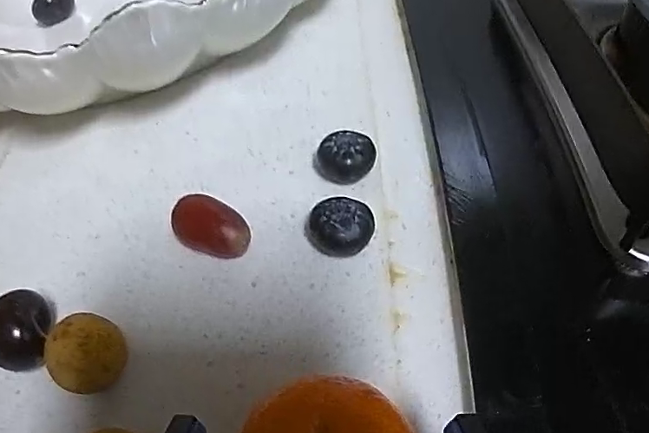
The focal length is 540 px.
Mirror the photo across its vertical centre line. From the small red oblong fruit seen at column 208, row 226, which way is the dark cherry seen at column 15, row 324 now, right or left?
right
If you read the photo like a line of English text, does the dark cherry seen at column 15, row 324 come after or before the middle?
before
If a marble started at the small red oblong fruit seen at column 208, row 226 and rolled straight toward the right edge of the photo, would it cross the photo's centre line?
yes
